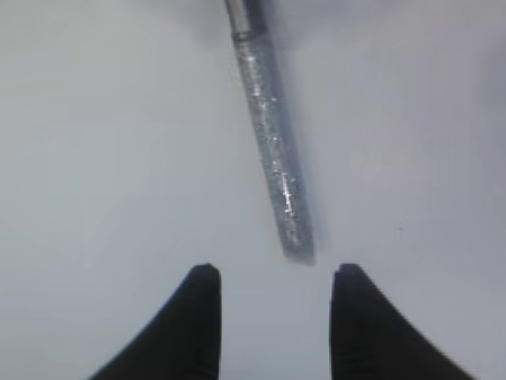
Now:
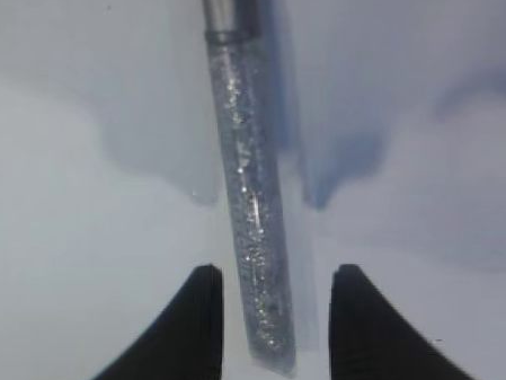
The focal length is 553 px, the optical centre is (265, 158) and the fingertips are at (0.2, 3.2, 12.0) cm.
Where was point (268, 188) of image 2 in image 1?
[284, 132]
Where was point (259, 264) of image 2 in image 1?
[284, 179]
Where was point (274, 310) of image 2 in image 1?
[295, 215]
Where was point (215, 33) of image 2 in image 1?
[237, 34]
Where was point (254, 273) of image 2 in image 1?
[281, 187]
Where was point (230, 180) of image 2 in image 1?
[257, 129]
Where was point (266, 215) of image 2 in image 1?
[285, 147]
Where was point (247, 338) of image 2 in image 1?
[279, 237]
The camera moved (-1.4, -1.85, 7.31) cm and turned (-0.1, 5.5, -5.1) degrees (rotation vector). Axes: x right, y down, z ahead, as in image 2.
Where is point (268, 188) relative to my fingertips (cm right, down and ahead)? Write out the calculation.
Same point in image 1: (284, 132)
Lens distortion: small
Corrected for the turn = (284, 132) rotated by (0.1, -5.5, 5.1) degrees = (233, 130)
Shift in y = 130 - 188 = -58 px
Pixels from centre = 130 - 158 = -28 px
Depth = (focal length · move down - pixels from centre · move ahead) / shift = (553 · (-1.85) - (-28) · 7.31) / (-58) = (-1023.05 - (-204.68)) / (-58) = -818.37 / (-58) = 14.1 cm
Right of the camera = (x - centre x) · depth / focal length = (268 - 265) · 14.1 / 553 = 0.1 cm
Down from the camera = (y - centre y) · depth / focal length = (188 - 158) · 14.1 / 553 = 0.8 cm
From the fingertips = (right, down, depth) - fingertips = (0.1, 0.8, 14.1) - (0.2, 3.2, 12.0) = (-0.1, -2.4, 2.1) cm
Between the fingers? no
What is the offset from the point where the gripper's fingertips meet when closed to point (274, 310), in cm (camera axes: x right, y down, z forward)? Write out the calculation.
Same point in image 1: (295, 215)
Lens distortion: small
Corrected for the turn = (295, 215) rotated by (0.1, -5.5, 5.1) degrees = (237, 214)
Shift in y = 214 - 310 = -96 px
Pixels from centre = 214 - 158 = 56 px
Depth = (focal length · move down - pixels from centre · move ahead) / shift = (553 · (-1.85) - 56 · 7.31) / (-96) = (-1023.05 - 409.36) / (-96) = -1432.41 / (-96) = 14.9 cm
Right of the camera = (x - centre x) · depth / focal length = (274 - 265) · 14.9 / 553 = 0.2 cm
Down from the camera = (y - centre y) · depth / focal length = (310 - 158) · 14.9 / 553 = 4.1 cm
From the fingertips = (right, down, depth) - fingertips = (0.2, 4.1, 14.9) - (0.2, 3.2, 12.0) = (0.0, 0.9, 2.9) cm
Between the fingers? no
